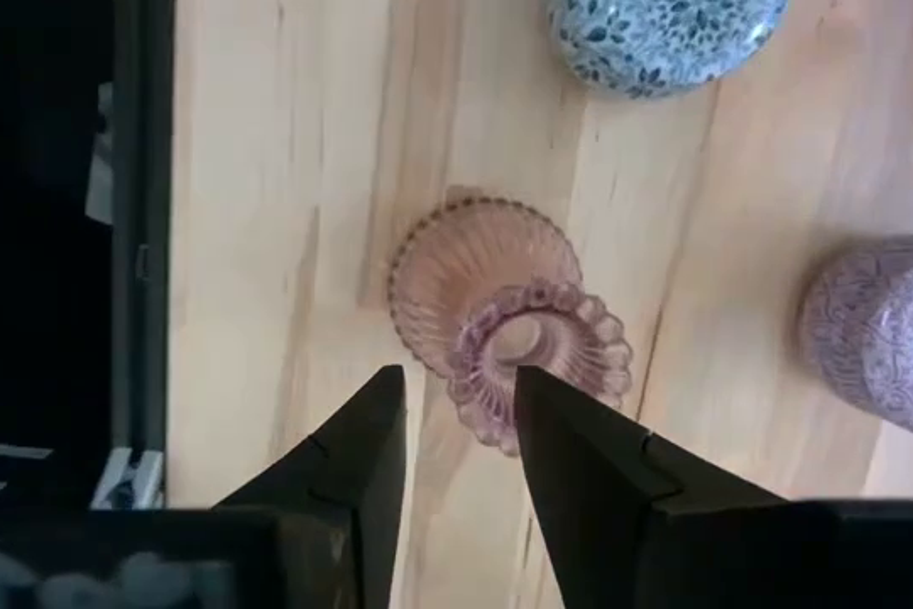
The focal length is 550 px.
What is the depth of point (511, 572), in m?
0.218
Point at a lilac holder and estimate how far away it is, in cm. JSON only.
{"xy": [896, 332], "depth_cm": 16.5}
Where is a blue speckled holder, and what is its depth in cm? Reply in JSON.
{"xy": [663, 39], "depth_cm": 15.5}
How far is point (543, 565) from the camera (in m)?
0.217
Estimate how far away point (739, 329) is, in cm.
20.0
